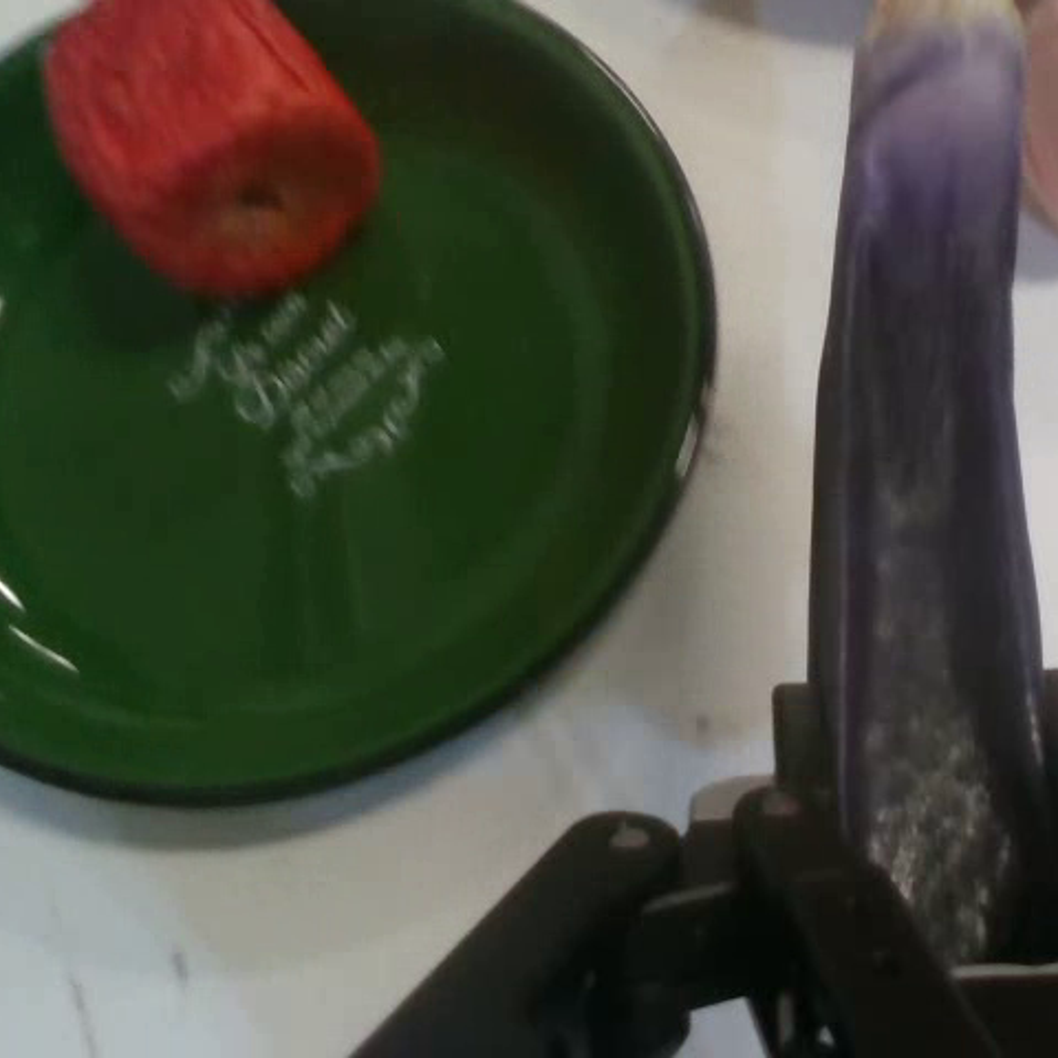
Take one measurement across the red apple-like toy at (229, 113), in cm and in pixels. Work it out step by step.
True size ≈ 6.3 cm
Edge pixels: (100, 211), (313, 51)
Size in the image = √((313 − 100)² + (211 − 51)²) = 266 px
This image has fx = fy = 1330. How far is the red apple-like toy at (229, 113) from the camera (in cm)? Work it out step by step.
Distance from the camera = focal length × true size ÷ size in the image = 1330 × 6.3 ÷ 266 = 31.5 cm
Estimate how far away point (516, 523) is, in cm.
33.8
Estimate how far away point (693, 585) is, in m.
0.34
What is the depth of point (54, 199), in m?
0.36
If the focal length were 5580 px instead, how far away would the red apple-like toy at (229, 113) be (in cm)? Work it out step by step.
Distance from the camera = focal length × true size ÷ size in the image = 5580 × 6.3 ÷ 266 = 132.2 cm
